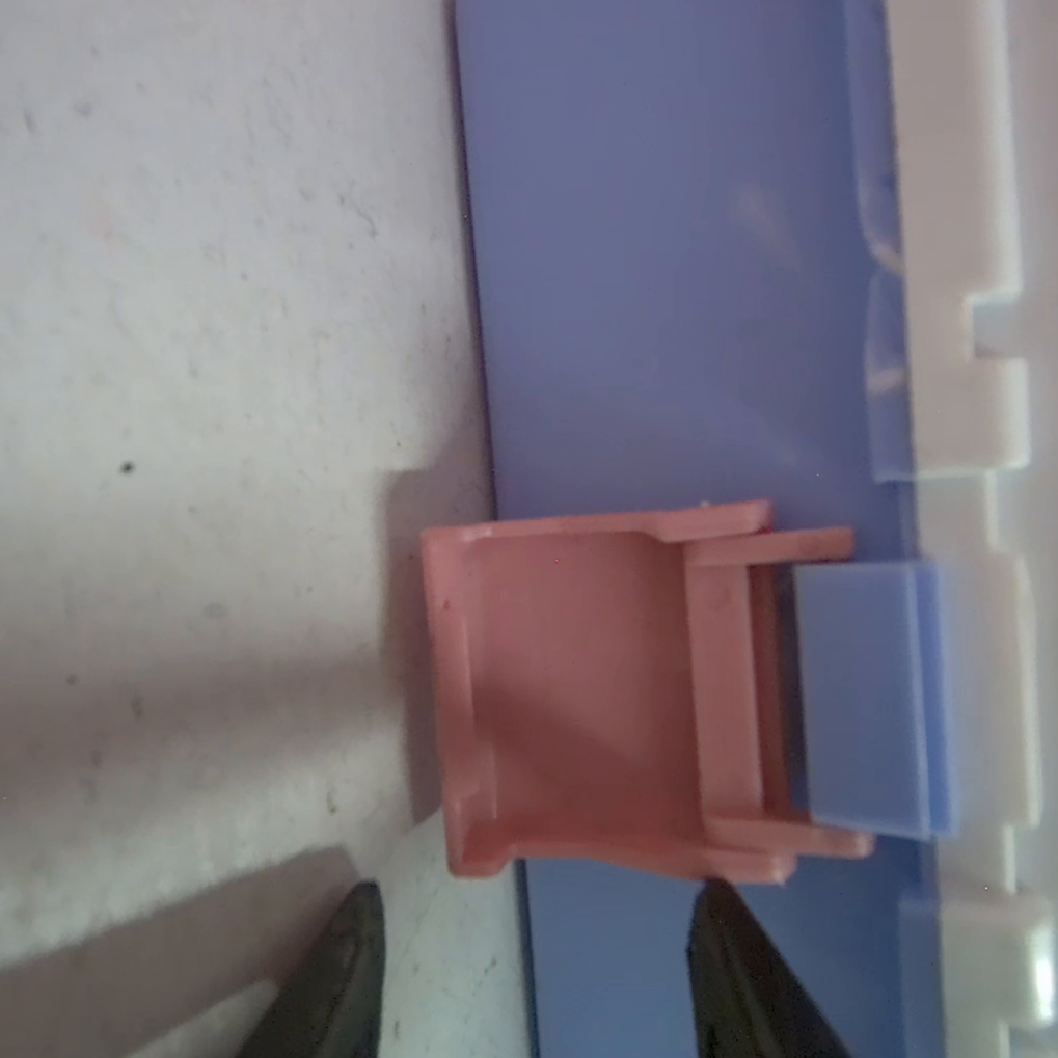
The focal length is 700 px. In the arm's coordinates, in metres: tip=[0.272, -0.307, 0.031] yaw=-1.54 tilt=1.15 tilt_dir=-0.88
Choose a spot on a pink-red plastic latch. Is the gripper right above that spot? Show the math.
Pink-red plastic latch: at (585, 690)
Where the gripper would land: (397, 902)
Gap right in the picture ≈ 0.010 m
Gap up in the picture ≈ 0.029 m
Picture right, in the arm's axes = (cos(yaw), sin(yaw)) = (cos(-1.54), sin(-1.54)) = (0.031, -1.000)
Picture up, in the arm's axes = (-sin(yaw), cos(yaw)) = (1.000, 0.031)
Move = gap right · picture right + gap up · picture up = 0.010 · (0.031, -1.000) + 0.029 · (1.000, 0.031) = (0.029, -0.009) m
Goal = tip + move = (0.272, -0.307) + (0.029, -0.009) = (0.301, -0.316) m
Distance to move = √(0.029² + (-0.009)²) = 0.030 m
Lined up (within 0.02 m)? 0.030 ≥ 0.02, so no
